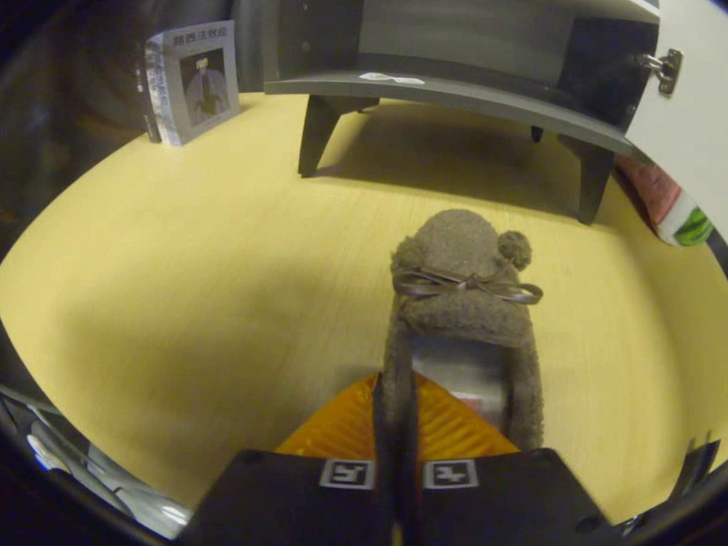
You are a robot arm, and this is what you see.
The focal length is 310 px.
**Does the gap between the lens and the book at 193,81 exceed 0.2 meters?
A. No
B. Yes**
B

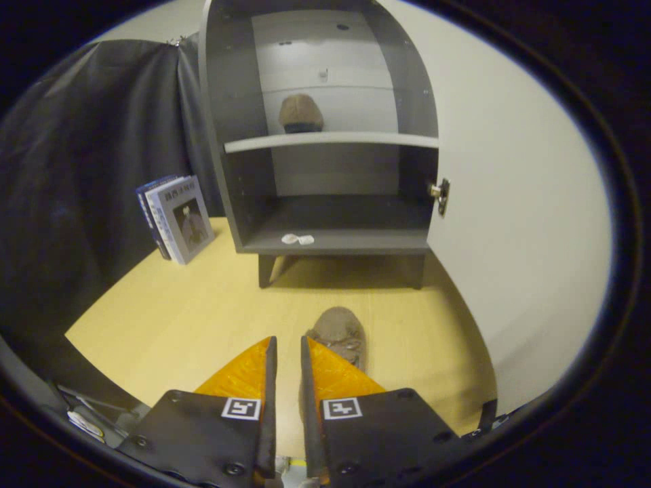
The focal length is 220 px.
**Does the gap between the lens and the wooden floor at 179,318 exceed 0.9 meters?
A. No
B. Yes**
A

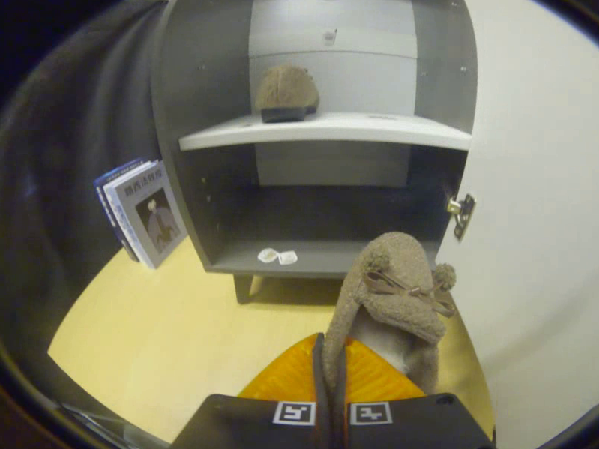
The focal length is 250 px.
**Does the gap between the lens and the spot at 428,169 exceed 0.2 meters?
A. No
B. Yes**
B

